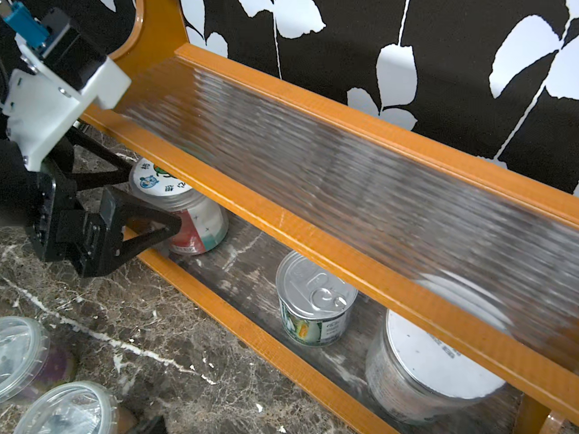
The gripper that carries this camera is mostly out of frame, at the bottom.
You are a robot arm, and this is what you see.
The z-distance from the camera to the white-lidded jar seen at (434, 369) is 190 mm.
The tomato-labelled jar seen at (198, 231) is located 278 mm from the end effector's fingertips.
Seen from the wrist camera, the white-lidded jar seen at (434, 369) is offset from the fingertips by 80 mm to the right.
